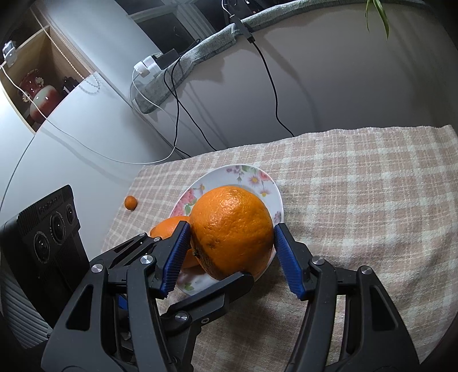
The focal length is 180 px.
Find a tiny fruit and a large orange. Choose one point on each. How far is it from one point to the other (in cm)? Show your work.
Tiny fruit: at (131, 203), depth ~ 41.9 cm
Large orange: at (231, 222), depth ~ 10.0 cm
Difference across the image ~ 27.0 cm
Depth difference = 41.9 - 10.0 = 31.9 cm
Distance = sqrt(difference across the image**2 + depth difference**2) = sqrt(27.0**2 + 31.9**2) = 41.8 cm
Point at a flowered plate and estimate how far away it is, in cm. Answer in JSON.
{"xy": [193, 280], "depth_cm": 18.2}
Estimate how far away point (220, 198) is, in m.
0.110
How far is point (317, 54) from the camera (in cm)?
24.1
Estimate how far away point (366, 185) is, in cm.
15.7
